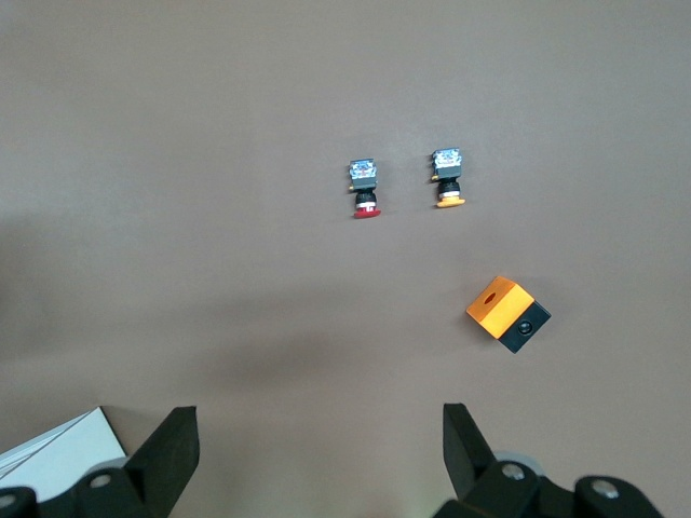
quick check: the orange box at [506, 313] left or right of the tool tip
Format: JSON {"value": "right"}
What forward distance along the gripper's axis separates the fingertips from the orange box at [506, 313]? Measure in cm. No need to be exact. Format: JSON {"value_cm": 37}
